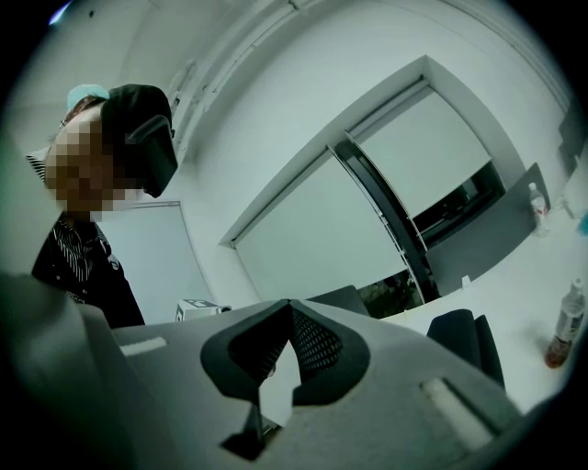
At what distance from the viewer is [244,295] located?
1.158m

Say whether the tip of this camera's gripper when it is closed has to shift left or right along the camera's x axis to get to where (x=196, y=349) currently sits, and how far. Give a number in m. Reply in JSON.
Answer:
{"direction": "left", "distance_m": 0.036}

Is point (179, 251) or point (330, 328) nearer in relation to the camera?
point (330, 328)

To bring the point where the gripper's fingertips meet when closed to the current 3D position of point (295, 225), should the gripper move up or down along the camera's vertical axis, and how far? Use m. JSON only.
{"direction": "up", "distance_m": 0.109}

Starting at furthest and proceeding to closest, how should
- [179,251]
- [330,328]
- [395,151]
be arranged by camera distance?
[179,251] → [395,151] → [330,328]

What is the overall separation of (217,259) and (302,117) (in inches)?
49.49

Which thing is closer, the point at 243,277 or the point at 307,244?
the point at 307,244

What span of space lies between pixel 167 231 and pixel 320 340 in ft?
4.635

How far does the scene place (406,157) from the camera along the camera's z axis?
560mm

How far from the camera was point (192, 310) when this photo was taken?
0.586ft

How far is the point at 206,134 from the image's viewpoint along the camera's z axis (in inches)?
46.19

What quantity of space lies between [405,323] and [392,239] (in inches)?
16.06

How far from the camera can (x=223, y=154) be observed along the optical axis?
1.036 metres

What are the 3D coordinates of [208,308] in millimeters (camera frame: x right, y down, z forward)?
(-148, 129, 200)

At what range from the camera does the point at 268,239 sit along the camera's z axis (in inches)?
41.34

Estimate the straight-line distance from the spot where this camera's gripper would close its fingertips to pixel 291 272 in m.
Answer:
0.901

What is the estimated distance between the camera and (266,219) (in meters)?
1.037

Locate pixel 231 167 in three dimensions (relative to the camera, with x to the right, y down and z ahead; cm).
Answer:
(-49.8, -53.0, 99.7)

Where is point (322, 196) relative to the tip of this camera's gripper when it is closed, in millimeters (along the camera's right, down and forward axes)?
(176, -271, 692)

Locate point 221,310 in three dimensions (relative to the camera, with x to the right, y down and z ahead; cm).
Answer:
(-12.6, 13.4, 20.8)

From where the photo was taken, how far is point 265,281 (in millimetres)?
1132

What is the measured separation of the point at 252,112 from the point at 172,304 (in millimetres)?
1544

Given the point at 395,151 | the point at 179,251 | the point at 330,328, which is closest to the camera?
the point at 330,328

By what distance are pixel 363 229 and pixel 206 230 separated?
1.303 m

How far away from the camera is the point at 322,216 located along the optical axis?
817 millimetres

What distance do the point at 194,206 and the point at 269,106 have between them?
112.1cm

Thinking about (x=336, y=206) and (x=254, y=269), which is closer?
(x=336, y=206)
